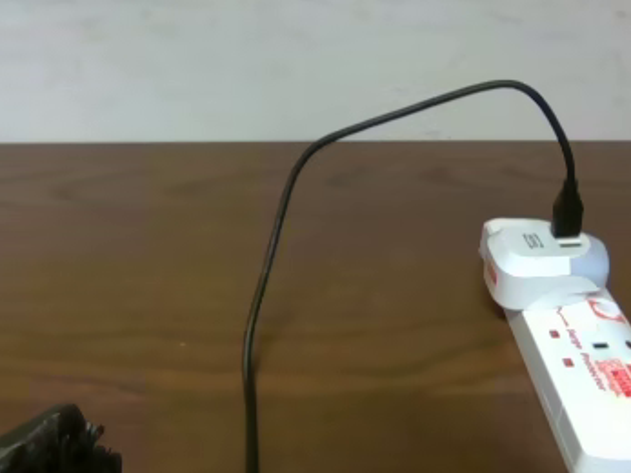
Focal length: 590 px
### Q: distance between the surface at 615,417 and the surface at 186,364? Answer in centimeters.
Around 23.2 cm

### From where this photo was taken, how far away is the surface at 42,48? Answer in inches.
Around 23.2 in

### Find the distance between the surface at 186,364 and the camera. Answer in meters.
Around 0.351 m

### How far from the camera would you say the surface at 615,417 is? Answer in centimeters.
Around 26.9 cm

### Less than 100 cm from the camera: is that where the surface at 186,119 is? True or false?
True

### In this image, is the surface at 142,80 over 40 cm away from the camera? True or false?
True

